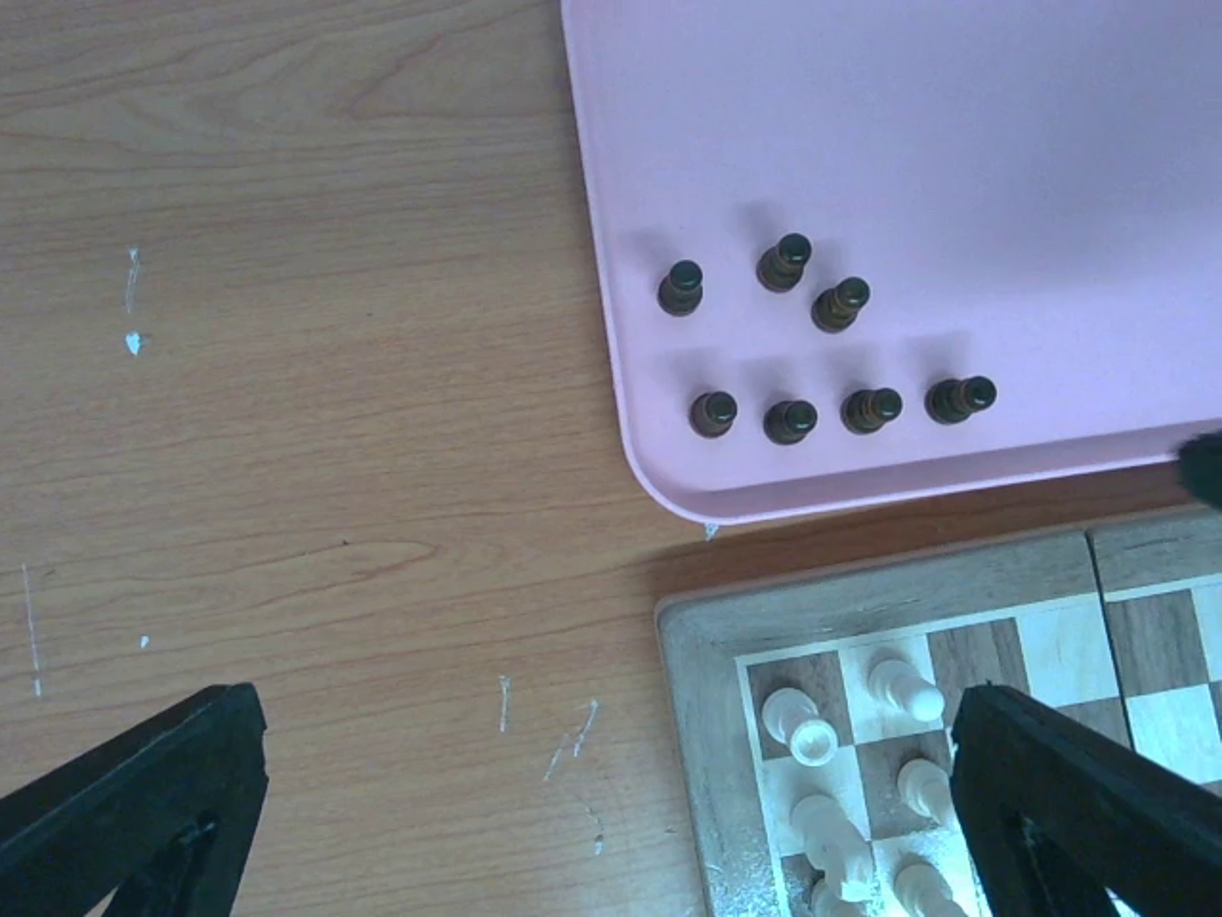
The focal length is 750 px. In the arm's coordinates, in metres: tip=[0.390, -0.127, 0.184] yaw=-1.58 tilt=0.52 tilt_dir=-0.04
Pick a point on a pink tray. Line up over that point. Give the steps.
Pink tray: pixel (1007, 161)
Going straight down, the gripper lands at: (601, 601)
Error right in the picture ≈ 0.150 m
Error up in the picture ≈ 0.160 m
Picture right, in the arm's axes = (cos(yaw), sin(yaw)) = (cos(-1.58), sin(-1.58)) = (-0.009, -1.000)
Picture up, in the arm's axes = (-sin(yaw), cos(yaw)) = (1.000, -0.009)
Move = error right · picture right + error up · picture up = 0.150 · (-0.009, -1.000) + 0.160 · (1.000, -0.009) = (0.159, -0.151) m
New position = tip + move = (0.390, -0.127) + (0.159, -0.151) = (0.549, -0.278) m
Length of the move = √(0.159² + (-0.151)²) = 0.219 m
Lined up before moving (within 0.02 m)? 0.219 ≥ 0.02, so no
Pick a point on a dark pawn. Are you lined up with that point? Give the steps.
Dark pawn: pixel (783, 266)
Going straight down, the gripper lands at: (601, 601)
Error right in the picture ≈ 0.061 m
Error up in the picture ≈ 0.114 m
Picture right, in the arm's axes = (cos(yaw), sin(yaw)) = (cos(-1.58), sin(-1.58)) = (-0.009, -1.000)
Picture up, in the arm's axes = (-sin(yaw), cos(yaw)) = (1.000, -0.009)
Move = error right · picture right + error up · picture up = 0.061 · (-0.009, -1.000) + 0.114 · (1.000, -0.009) = (0.113, -0.062) m
New position = tip + move = (0.390, -0.127) + (0.113, -0.062) = (0.503, -0.189) m
Length of the move = √(0.113² + (-0.062)²) = 0.129 m
Lined up (within 0.02 m)? 0.129 ≥ 0.02, so no
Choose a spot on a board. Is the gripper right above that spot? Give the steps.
Board: pixel (1127, 658)
Going straight down, the gripper lands at: (601, 601)
Error right in the picture ≈ 0.170 m
Error up in the picture ≈ -0.016 m
Picture right, in the arm's axes = (cos(yaw), sin(yaw)) = (cos(-1.58), sin(-1.58)) = (-0.009, -1.000)
Picture up, in the arm's axes = (-sin(yaw), cos(yaw)) = (1.000, -0.009)
Move = error right · picture right + error up · picture up = 0.170 · (-0.009, -1.000) + (-0.016) · (1.000, -0.009) = (-0.018, -0.170) m
New position = tip + move = (0.390, -0.127) + (-0.018, -0.170) = (0.372, -0.297) m
Length of the move = √((-0.018)² + (-0.170)²) = 0.171 m
Lined up (within 0.02 m)? 0.171 ≥ 0.02, so no
